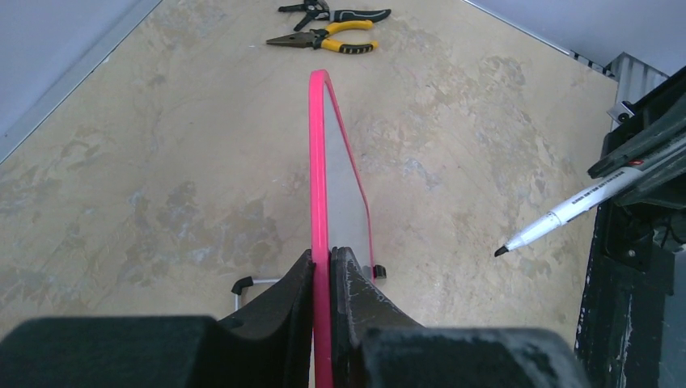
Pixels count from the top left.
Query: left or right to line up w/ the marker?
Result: right
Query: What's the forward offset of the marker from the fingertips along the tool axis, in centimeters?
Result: 3.3
